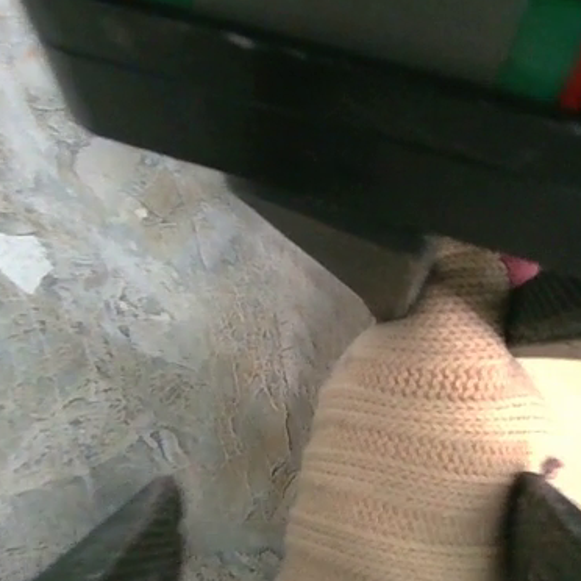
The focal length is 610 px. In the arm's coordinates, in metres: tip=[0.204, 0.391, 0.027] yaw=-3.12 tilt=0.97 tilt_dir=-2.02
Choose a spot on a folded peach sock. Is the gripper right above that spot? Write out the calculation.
Folded peach sock: at (413, 444)
Where the gripper would land: (345, 510)
Gap right in the picture ≈ 0.002 m
Gap up in the picture ≈ 0.009 m
Picture right, in the arm's axes = (cos(yaw), sin(yaw)) = (cos(-3.12), sin(-3.12)) = (-1.000, -0.022)
Picture up, in the arm's axes = (-sin(yaw), cos(yaw)) = (0.022, -1.000)
Move = gap right × picture right + gap up × picture up = 0.002 × (-1.000, -0.022) + 0.009 × (0.022, -1.000) = (-0.002, -0.009) m
Goal = tip + move = (0.204, 0.391) + (-0.002, -0.009) = (0.202, 0.382) m
Distance to move = √((-0.002)² + (-0.009)²) = 0.009 m
Lined up (within 0.02 m)? 0.009 < 0.02, so yes
